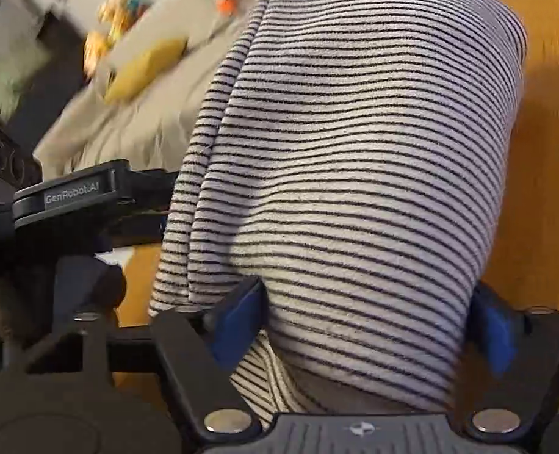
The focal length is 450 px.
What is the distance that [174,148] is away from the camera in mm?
1393

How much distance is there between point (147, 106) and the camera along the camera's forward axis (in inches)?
63.15

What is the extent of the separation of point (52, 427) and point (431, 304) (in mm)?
92

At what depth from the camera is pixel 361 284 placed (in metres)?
0.118

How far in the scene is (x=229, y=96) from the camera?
156 mm

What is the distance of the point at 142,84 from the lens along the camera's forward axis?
71.29 inches

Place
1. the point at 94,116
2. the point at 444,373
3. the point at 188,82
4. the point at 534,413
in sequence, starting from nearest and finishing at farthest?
the point at 534,413
the point at 444,373
the point at 188,82
the point at 94,116

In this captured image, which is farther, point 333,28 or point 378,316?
point 333,28

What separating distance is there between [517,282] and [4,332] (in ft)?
0.847

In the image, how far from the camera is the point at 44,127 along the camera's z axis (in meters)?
2.317

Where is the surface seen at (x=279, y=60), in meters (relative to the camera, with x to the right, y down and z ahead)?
(-0.001, -0.058, 0.152)

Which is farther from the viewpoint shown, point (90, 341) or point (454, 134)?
point (454, 134)

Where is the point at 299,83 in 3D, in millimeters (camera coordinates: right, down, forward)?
(6, -48, 148)

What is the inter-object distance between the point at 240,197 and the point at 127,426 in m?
0.098

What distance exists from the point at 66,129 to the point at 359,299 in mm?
2421

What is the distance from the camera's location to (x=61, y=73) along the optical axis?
7.999ft

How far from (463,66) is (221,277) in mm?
103

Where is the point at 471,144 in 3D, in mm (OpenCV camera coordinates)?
(57, -24, 125)

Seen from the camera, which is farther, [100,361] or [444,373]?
[444,373]

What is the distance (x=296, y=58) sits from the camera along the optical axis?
15.0cm

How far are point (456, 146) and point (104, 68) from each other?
2.569 m

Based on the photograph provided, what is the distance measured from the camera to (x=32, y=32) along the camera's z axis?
2544 millimetres

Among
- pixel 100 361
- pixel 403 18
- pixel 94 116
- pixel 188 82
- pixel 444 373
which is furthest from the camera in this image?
pixel 94 116
